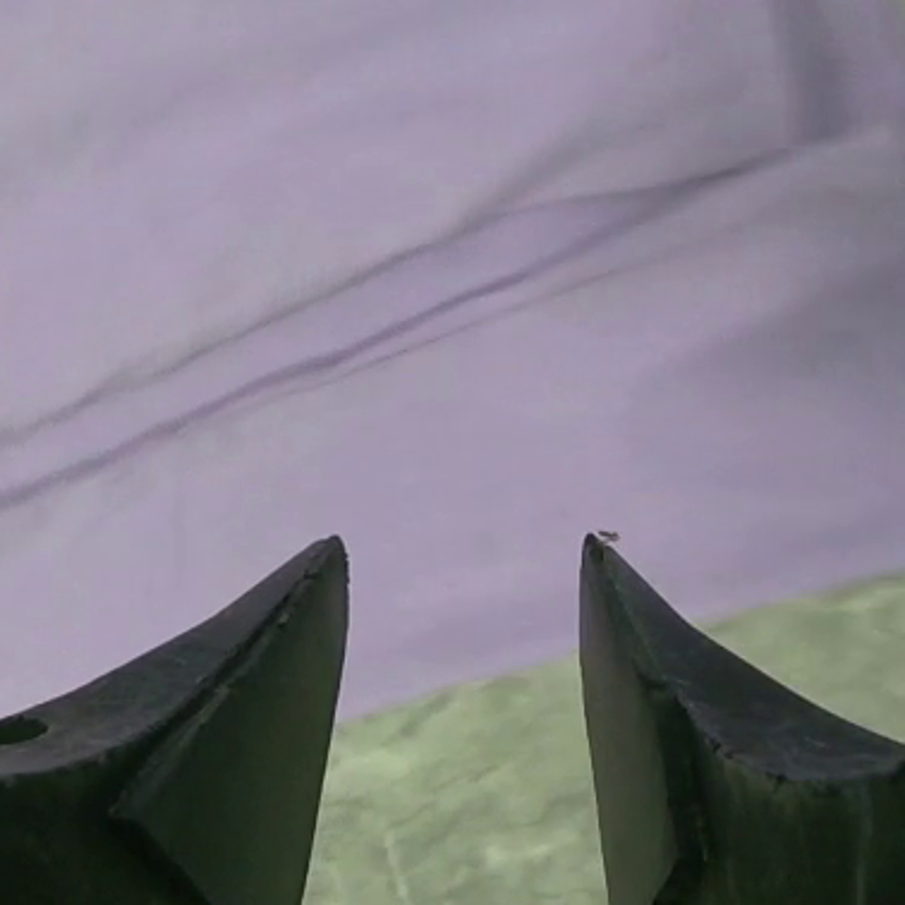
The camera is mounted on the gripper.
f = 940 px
### tool tip to the lavender cloth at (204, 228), distance please
14.2cm

